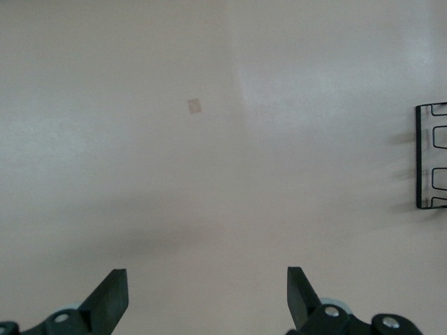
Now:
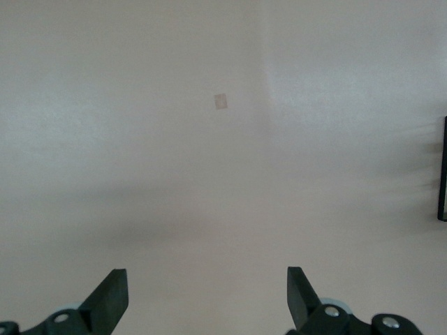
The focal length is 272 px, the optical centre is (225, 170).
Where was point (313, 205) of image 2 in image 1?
[293, 202]
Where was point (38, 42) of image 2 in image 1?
[10, 59]
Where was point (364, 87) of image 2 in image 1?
[335, 83]
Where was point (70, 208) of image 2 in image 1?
[52, 220]
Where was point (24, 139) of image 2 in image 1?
[3, 155]
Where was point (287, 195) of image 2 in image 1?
[266, 193]
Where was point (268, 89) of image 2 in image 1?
[240, 91]
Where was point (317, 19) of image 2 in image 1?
[283, 19]
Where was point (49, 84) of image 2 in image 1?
[24, 100]
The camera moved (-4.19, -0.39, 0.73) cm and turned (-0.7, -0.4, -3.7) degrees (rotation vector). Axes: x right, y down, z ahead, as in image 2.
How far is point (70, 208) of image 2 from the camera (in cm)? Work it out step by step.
Same point in image 1: (52, 220)
Lens distortion: small
Without the rotation = (52, 220) rotated by (0.7, 0.4, 3.7) degrees = (52, 205)
Disparity in x = 52 - 70 = -18 px
Pixels from centre = 52 - 225 = -173 px
Depth = (focal length × move right - pixels from centre × move ahead) / disparity = (272 × (-4.19) - (-173) × 0.73) / (-18) = (-1139.68 - (-126.29)) / (-18) = -1013.39 / (-18) = 56.3 cm
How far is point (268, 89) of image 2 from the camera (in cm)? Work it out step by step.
Same point in image 1: (240, 91)
Lens distortion: small
Without the rotation = (240, 91) rotated by (0.7, 0.4, 3.7) degrees = (247, 89)
Disparity in x = 247 - 268 = -21 px
Pixels from centre = 247 - 225 = 22 px
Depth = (focal length × move right - pixels from centre × move ahead) / disparity = (272 × (-4.19) - 22 × 0.73) / (-21) = (-1139.68 - 16.06) / (-21) = -1155.74 / (-21) = 55.0 cm
